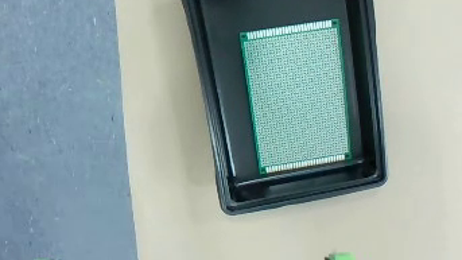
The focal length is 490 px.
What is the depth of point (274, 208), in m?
0.39
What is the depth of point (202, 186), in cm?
41.2
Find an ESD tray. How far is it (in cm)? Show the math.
Location: (208, 92)
Edge pixels: (203, 96), (375, 64)
Apparent size = √((375 - 203)² + (96 - 64)²) = 175 px
True size ≈ 13.3 cm
Depth = focal length · true size / apparent size = 490 · 13.3 / 175 = 37.2 cm
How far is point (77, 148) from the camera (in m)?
1.36
